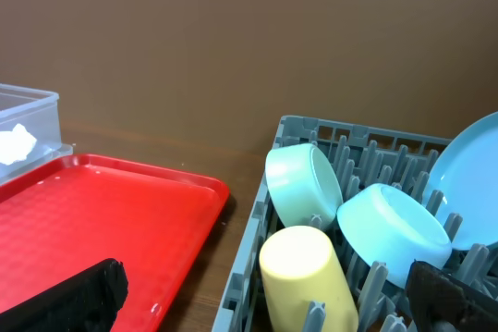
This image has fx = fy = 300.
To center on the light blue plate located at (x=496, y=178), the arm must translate right.
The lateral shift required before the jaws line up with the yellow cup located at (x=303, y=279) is 2.6 cm right.
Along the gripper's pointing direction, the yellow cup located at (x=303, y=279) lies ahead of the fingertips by 8.6 cm.
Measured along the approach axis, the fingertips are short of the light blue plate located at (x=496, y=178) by 25.0 cm.
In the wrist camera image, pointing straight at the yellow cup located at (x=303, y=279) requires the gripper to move down.
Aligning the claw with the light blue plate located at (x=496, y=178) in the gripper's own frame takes 27.8 cm right and 9.2 cm down.
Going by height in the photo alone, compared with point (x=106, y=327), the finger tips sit higher.
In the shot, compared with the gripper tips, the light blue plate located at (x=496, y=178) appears higher.
